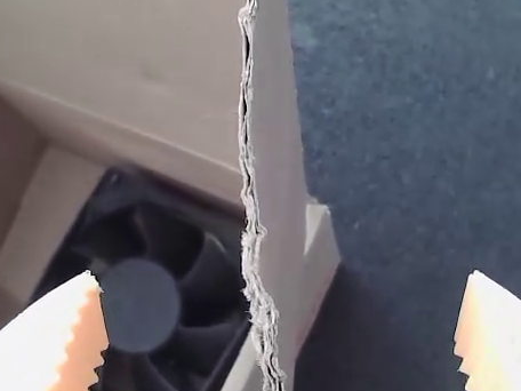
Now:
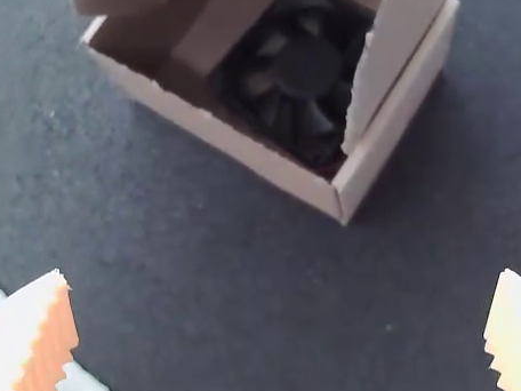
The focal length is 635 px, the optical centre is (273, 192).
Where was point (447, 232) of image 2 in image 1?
out of view
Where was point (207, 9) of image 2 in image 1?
[25, 208]
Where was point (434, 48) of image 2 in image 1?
[307, 287]
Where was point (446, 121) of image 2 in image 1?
[359, 343]
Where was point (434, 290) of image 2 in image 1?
out of view
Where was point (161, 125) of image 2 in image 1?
out of view
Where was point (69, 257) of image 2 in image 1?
out of view
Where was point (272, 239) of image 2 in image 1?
out of view
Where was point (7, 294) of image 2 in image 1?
out of view
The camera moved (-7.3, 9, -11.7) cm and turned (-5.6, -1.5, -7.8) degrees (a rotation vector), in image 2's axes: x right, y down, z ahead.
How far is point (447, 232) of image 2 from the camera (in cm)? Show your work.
Same point in image 1: out of view, so can't triangulate
Depth by eye ≈ 37.1 cm
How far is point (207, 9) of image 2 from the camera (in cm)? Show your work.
Same point in image 1: (25, 208)
Lens distortion: too large to triangulate
Depth by eye ≈ 42.6 cm
